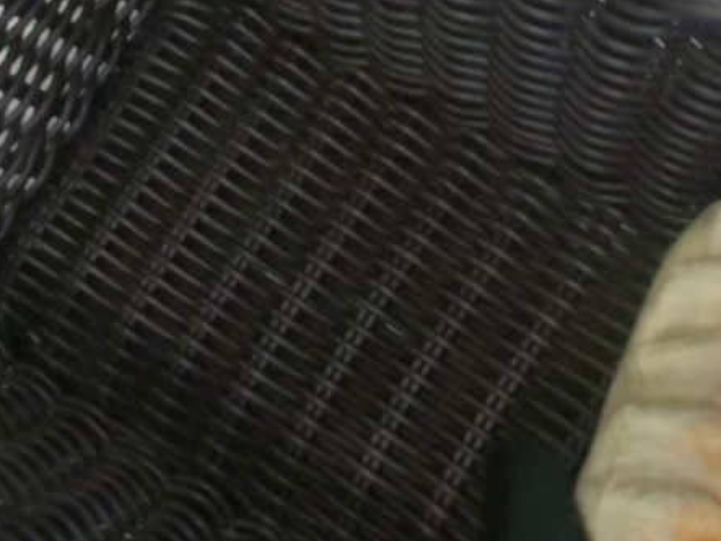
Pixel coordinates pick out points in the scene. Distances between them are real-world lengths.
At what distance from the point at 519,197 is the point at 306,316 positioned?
70mm

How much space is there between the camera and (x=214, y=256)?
0.973ft

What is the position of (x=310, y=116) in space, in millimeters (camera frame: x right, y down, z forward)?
(-15, -47, 300)

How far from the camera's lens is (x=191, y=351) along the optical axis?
29.3cm

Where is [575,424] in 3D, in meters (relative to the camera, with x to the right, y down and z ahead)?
(0.057, 0.041, 0.270)

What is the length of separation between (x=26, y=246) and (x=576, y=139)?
0.557 feet

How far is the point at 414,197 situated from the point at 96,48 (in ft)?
0.369

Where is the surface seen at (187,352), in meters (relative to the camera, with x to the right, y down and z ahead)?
(-0.051, 0.025, 0.293)

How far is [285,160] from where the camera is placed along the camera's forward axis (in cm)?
29.8

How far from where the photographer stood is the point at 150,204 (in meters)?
0.304

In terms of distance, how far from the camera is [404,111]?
0.966 feet

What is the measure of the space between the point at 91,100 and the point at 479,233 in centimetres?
13.1

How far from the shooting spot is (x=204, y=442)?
286mm

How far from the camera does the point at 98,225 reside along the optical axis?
306 mm

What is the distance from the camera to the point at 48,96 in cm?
30.3

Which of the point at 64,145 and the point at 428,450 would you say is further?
the point at 64,145

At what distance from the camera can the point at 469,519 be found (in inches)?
10.64

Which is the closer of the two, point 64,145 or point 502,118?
point 502,118

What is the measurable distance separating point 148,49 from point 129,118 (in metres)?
0.023

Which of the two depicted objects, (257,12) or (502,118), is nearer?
(502,118)

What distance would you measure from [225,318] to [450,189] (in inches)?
2.99
